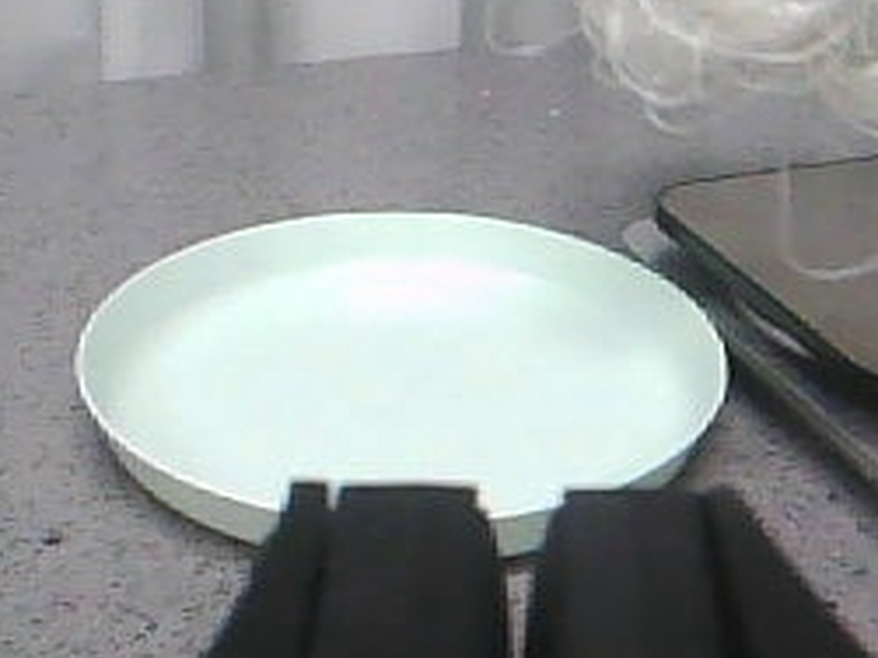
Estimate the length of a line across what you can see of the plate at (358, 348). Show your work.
True span ≈ 18.1 cm
Opposite edges: (77, 362), (723, 398)
Span in pixels = √((723 − 77)² + (398 − 362)²) = 647 px
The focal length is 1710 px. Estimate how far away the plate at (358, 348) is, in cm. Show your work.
Depth = focal length × true span / span in pixels = 1710 × 18.1 / 647 = 47.8 cm
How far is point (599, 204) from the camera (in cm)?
65.3
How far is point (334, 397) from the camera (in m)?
0.495
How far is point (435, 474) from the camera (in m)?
0.459
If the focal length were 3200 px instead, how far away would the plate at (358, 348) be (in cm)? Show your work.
Depth = focal length × true span / span in pixels = 3200 × 18.1 / 647 = 89.5 cm
